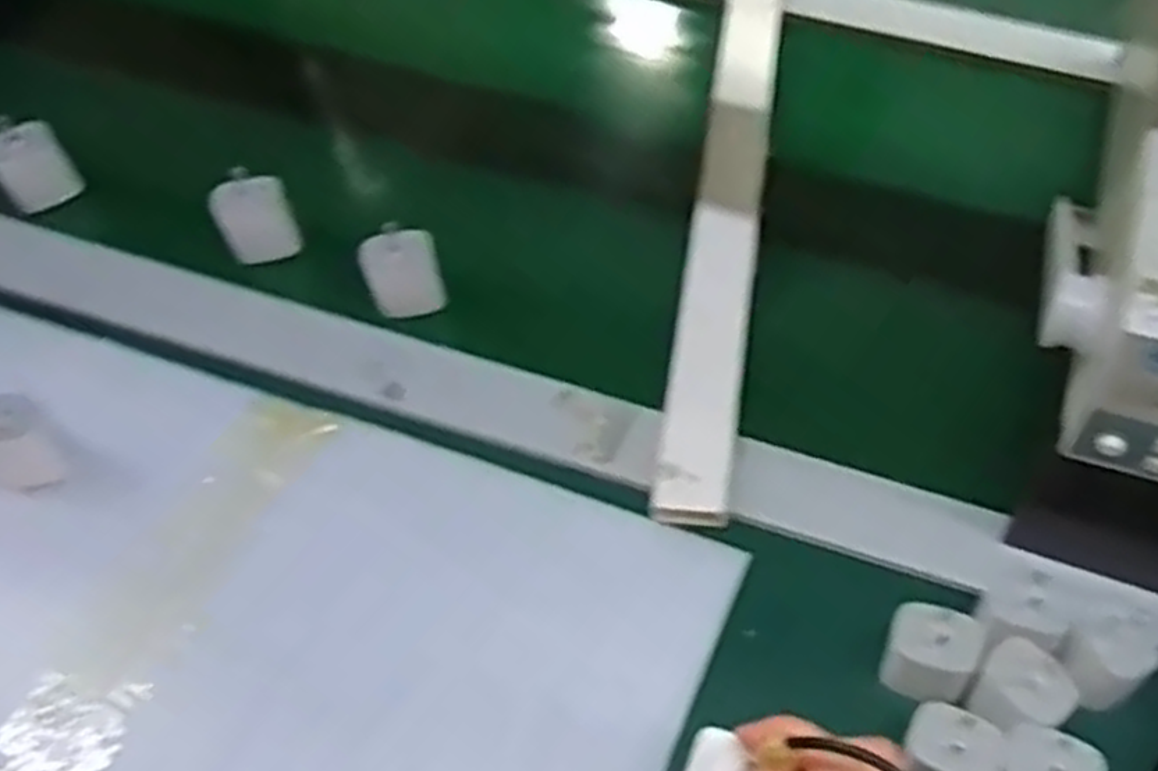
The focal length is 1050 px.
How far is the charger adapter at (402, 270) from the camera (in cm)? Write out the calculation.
Edges: (388, 223), (412, 318)
Actual span ≈ 6.2 cm
Span in pixels = √((412 − 388)² + (318 − 223)²) = 98 px
Distance from the camera = focal length × actual span / span in pixels = 1050 × 6.2 / 98 = 66.4 cm
